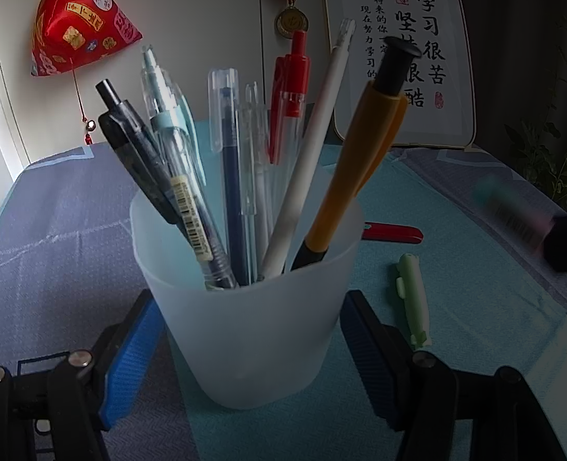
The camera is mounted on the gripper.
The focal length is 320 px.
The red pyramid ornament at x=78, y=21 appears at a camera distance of two hundred ninety-three millimetres.
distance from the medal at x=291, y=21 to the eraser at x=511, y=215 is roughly five hundred seventy-eight millimetres
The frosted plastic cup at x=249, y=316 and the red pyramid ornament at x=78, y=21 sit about four hundred fifty-six millimetres from each other.
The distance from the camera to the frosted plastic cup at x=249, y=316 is eighty millimetres.
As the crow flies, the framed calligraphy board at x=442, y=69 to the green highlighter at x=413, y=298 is two hundred ninety-seven millimetres.
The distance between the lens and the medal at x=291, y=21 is five hundred nineteen millimetres.
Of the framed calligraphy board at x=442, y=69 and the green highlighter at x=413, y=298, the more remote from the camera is the framed calligraphy board.
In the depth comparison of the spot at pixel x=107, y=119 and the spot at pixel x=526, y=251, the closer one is the spot at pixel x=107, y=119.
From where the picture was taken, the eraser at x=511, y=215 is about one hundred six millimetres away.
